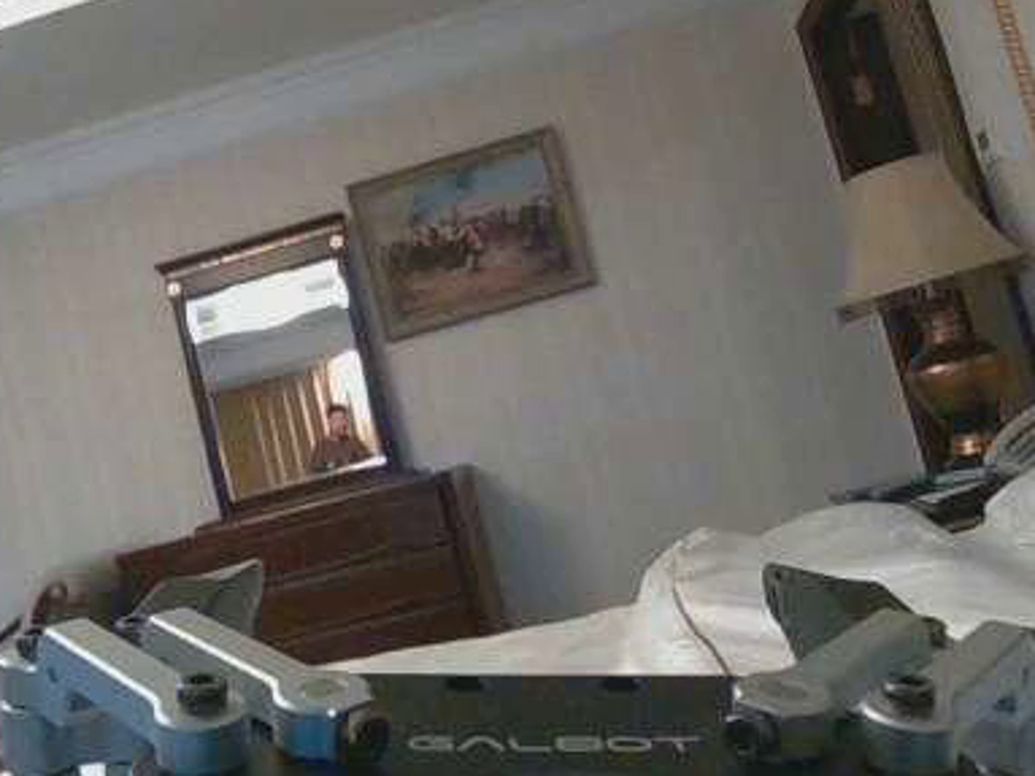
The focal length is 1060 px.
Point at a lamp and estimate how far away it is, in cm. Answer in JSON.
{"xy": [914, 225], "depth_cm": 230.8}
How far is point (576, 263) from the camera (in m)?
3.780
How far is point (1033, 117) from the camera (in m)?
2.157
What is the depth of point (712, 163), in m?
3.751
